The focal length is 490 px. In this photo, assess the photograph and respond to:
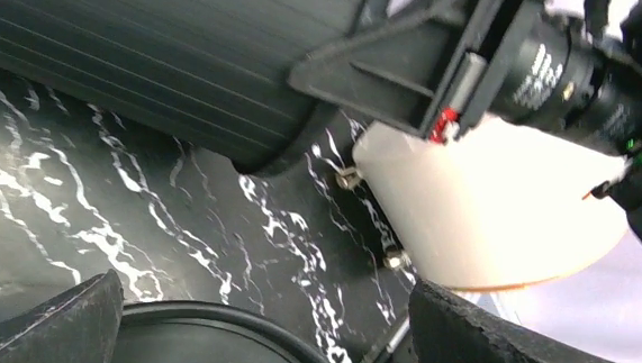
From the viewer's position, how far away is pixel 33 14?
25.6 centimetres

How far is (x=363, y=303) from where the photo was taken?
59.6 centimetres

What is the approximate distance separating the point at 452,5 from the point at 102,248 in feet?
1.053

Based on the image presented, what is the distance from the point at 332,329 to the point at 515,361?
1.621 feet

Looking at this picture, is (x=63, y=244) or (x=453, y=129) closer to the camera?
(x=453, y=129)

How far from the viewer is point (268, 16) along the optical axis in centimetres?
26.8

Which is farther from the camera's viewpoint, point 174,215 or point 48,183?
point 174,215

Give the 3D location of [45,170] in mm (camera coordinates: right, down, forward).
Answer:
(-223, -10, 372)

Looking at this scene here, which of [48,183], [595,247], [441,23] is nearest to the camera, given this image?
[441,23]

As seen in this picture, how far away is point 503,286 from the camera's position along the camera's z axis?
0.501 meters

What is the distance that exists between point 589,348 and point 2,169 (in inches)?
33.31

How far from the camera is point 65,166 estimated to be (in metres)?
0.383

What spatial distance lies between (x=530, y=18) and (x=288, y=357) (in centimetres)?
19.8

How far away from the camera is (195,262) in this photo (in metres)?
0.451

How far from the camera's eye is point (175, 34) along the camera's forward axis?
26.7 cm

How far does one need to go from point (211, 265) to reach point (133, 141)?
139 millimetres

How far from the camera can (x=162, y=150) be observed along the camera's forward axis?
44.4cm

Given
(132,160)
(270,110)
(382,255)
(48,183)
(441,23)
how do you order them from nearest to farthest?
(441,23)
(270,110)
(48,183)
(132,160)
(382,255)

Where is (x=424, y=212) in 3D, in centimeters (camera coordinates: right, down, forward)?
(10.3, 3.3, 50.5)

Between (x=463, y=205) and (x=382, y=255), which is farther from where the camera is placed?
(x=382, y=255)

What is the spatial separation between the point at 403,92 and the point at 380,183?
0.256 m

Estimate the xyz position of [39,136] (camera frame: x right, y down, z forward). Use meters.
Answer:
(-0.227, -0.037, 0.373)

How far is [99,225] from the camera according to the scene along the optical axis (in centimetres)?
39.6
